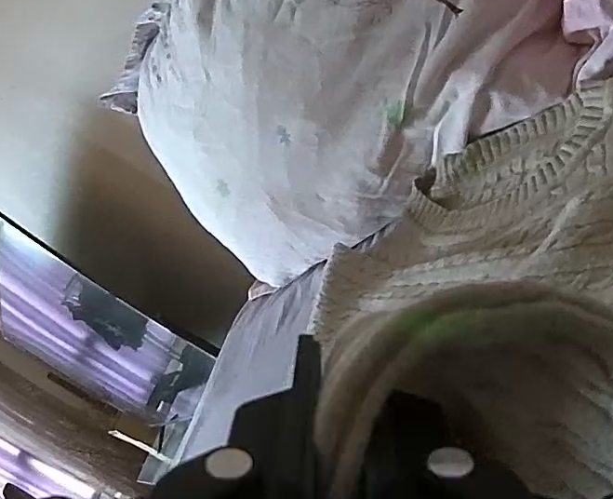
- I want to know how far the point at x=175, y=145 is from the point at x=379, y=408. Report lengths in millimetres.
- 676 millimetres
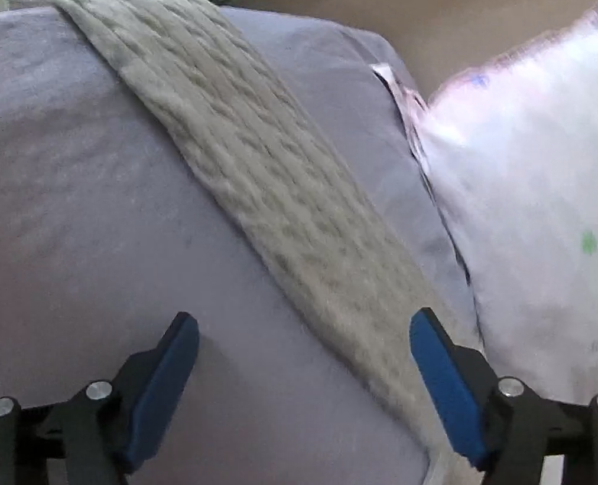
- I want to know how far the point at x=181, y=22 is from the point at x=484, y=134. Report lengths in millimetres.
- 303 millimetres
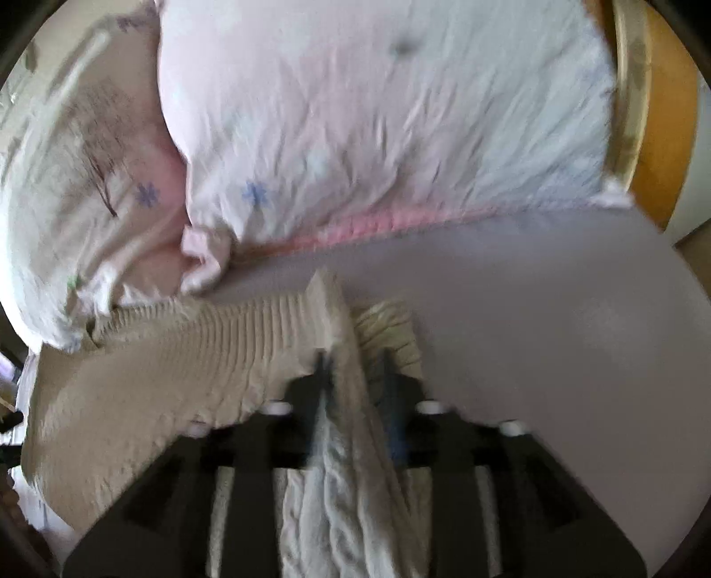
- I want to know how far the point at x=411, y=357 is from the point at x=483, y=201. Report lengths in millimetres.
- 196 millimetres
